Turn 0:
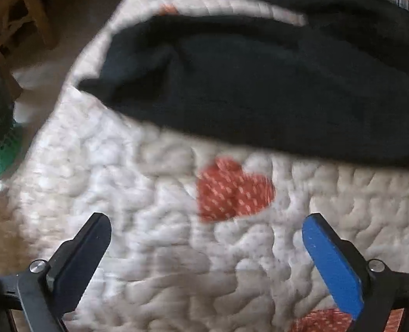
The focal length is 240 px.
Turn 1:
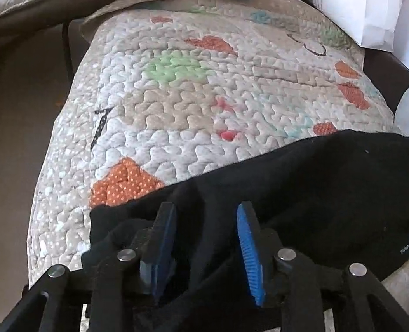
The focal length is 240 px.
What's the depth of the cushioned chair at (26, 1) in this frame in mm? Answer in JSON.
{"estimate_mm": 306}
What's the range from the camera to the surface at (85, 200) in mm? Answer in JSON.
{"estimate_mm": 205}
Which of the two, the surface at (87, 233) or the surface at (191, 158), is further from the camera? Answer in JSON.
{"estimate": "surface at (191, 158)"}
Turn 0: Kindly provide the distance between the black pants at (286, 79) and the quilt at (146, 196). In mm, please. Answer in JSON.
{"estimate_mm": 134}
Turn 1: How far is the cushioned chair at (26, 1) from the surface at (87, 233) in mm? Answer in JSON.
{"estimate_mm": 497}
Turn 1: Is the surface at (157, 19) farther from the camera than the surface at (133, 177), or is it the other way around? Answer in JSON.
{"estimate": "surface at (157, 19)"}
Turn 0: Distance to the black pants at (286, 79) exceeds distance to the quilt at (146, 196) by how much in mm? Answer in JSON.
{"estimate_mm": 36}
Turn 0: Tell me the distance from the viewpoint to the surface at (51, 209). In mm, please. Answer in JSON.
{"estimate_mm": 139}
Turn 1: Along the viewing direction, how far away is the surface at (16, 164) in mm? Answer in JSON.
{"estimate_mm": 503}
